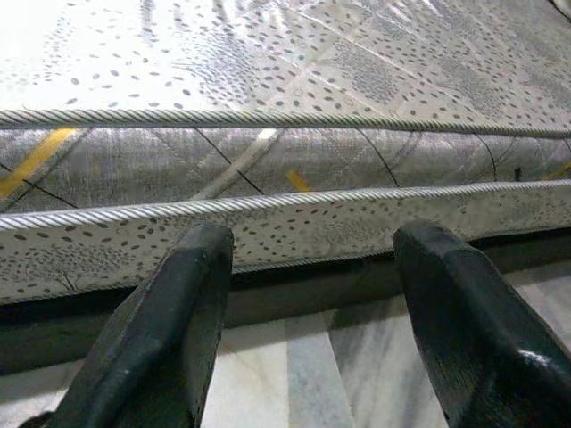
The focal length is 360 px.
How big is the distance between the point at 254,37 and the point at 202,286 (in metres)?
0.347

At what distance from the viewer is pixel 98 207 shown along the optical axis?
26.6 centimetres

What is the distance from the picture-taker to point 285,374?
60.1 centimetres

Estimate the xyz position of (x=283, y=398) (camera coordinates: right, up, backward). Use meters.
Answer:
(-0.003, -0.299, -0.580)

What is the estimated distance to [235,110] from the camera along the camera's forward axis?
289 millimetres

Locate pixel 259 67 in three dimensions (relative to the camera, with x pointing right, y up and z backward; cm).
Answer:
(-2.4, 13.2, -33.3)

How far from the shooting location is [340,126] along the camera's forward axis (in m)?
0.316

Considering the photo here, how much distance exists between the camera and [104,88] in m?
0.265

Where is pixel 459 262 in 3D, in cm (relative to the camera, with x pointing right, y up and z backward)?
(3.4, -1.0, -7.2)

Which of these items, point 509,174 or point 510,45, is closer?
point 509,174

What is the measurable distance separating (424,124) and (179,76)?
22.7 cm

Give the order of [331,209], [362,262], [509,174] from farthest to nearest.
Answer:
[362,262] → [509,174] → [331,209]

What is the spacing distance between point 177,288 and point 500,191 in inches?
17.70

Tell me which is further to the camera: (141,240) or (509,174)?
(509,174)

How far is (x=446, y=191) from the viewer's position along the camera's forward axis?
1.278ft

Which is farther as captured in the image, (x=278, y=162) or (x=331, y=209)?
(x=331, y=209)

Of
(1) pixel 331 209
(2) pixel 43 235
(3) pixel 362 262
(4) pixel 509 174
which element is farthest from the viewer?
(3) pixel 362 262

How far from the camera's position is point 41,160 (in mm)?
234

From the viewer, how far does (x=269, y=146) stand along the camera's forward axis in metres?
0.292

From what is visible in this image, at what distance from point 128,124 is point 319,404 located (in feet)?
1.740

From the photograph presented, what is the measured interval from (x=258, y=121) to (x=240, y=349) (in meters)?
0.441

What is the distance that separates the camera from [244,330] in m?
0.623

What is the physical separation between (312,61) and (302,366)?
0.486m
